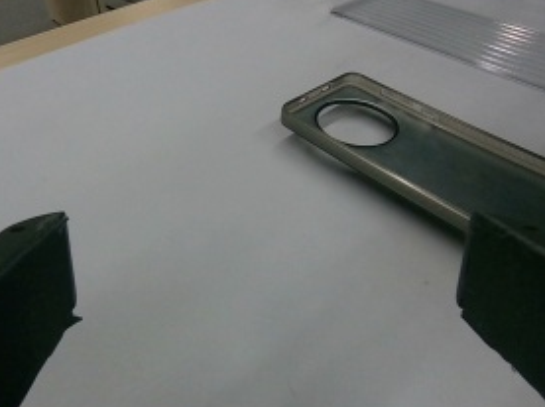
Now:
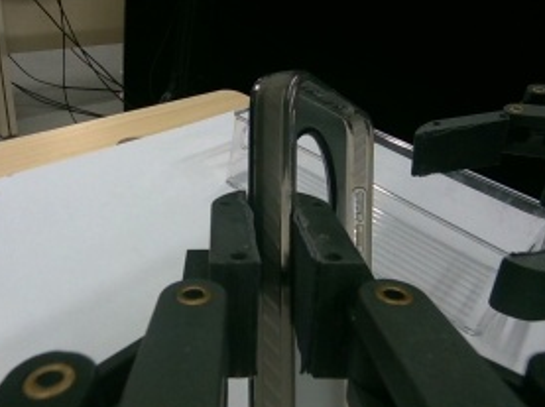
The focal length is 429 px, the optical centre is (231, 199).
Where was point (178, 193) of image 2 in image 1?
[284, 25]
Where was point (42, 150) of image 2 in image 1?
[153, 10]
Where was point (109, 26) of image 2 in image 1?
out of view
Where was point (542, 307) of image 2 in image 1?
moved
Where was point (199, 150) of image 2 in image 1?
out of view
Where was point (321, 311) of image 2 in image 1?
on the gripper
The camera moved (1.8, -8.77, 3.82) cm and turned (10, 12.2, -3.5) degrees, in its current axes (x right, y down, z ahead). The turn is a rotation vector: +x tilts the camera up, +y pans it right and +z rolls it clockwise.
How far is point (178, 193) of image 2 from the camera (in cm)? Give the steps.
In image 1: (284, 25)
Lens distortion: small
Without the rotation = (284, 25) rotated by (-10, -12.2, 3.5) degrees = (199, 109)
Disparity in y = 109 - 193 = -84 px
Pixels from centre = 109 - 199 = -90 px
Depth = (focal length * move down - pixels from centre * move ahead) / disparity = (429 * (-8.77) - (-90) * 3.82) / (-84) = (-3762.33 - (-343.8)) / (-84) = -3418.53 / (-84) = 40.7 cm
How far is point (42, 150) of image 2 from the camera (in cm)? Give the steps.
In image 1: (153, 10)
Lens distortion: small
Without the rotation = (153, 10) rotated by (-10, -12.2, 3.5) degrees = (71, 79)
Disparity in y = 79 - 150 = -71 px
Pixels from centre = 79 - 199 = -120 px
Depth = (focal length * move down - pixels from centre * move ahead) / disparity = (429 * (-8.77) - (-120) * 3.82) / (-71) = (-3762.33 - (-458.4)) / (-71) = -3303.93 / (-71) = 46.5 cm
